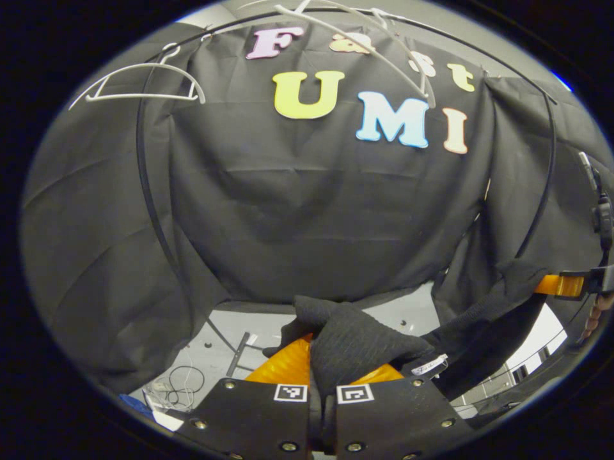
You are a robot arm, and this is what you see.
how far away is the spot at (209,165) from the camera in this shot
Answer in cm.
80.4 cm
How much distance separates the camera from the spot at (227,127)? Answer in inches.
28.7 in
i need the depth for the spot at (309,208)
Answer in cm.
91.3 cm
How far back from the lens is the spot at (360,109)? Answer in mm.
689 mm
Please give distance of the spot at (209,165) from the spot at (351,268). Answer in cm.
93.5 cm
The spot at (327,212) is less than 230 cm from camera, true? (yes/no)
Yes
